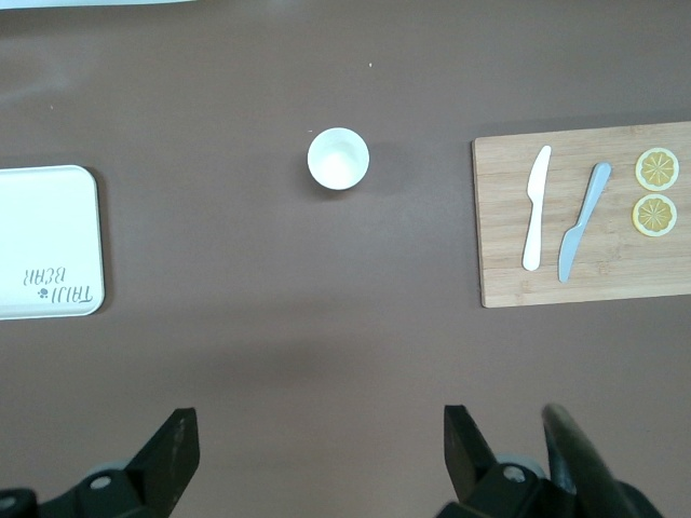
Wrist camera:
The camera is separated from the board at (x=504, y=232) by 58.8 centimetres.
The scene depth at the surface at (x=321, y=206) is 60.6 centimetres.
The distance from the camera to the tray at (x=49, y=243) is 61.5 centimetres.
By my estimate, the surface at (x=49, y=411) is 63.1 centimetres from the camera.
The distance from the camera to the surface at (x=669, y=385) is 60.1 centimetres.
From where the picture was taken, the surface at (x=135, y=421) is about 62.8 centimetres away.
